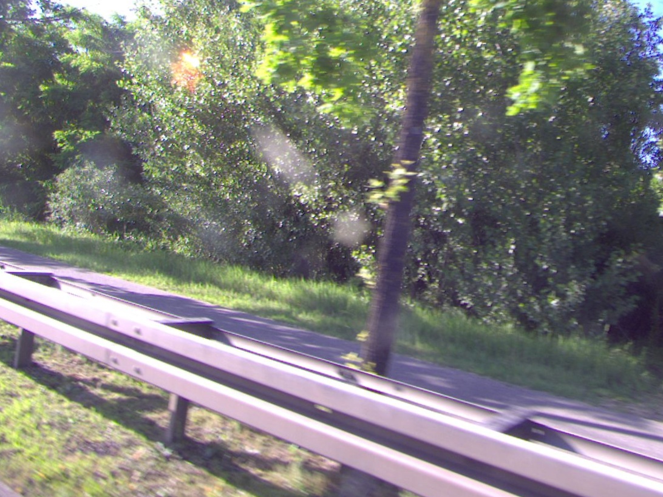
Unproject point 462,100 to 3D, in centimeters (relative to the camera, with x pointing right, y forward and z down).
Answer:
(202, 895, -219)

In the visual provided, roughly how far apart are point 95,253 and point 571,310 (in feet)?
37.6

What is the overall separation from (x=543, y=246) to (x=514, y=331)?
1.20m

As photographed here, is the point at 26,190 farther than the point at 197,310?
Yes

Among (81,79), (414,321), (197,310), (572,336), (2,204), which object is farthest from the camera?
(2,204)

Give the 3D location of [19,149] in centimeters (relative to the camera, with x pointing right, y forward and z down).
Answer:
(-1268, 2691, -398)

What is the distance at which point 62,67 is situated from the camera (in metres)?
28.0

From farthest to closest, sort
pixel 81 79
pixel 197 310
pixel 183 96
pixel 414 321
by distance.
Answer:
pixel 81 79, pixel 183 96, pixel 197 310, pixel 414 321

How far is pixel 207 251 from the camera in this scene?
15.3m

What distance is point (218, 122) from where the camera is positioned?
14392 millimetres

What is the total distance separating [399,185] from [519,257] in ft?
17.7

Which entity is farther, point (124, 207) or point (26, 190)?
point (26, 190)

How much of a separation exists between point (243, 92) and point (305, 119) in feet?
7.97

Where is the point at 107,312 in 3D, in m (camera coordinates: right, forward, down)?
(-2.76, 8.04, 0.76)

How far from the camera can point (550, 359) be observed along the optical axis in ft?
22.7

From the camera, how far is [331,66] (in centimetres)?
414

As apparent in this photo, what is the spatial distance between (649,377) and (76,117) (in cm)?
2561

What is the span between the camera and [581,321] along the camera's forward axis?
8038 mm

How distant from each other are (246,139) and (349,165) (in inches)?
125

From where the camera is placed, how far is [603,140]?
10.2 m

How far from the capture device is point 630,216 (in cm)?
1035

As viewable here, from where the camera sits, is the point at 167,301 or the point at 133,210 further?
the point at 133,210

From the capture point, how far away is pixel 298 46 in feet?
12.7
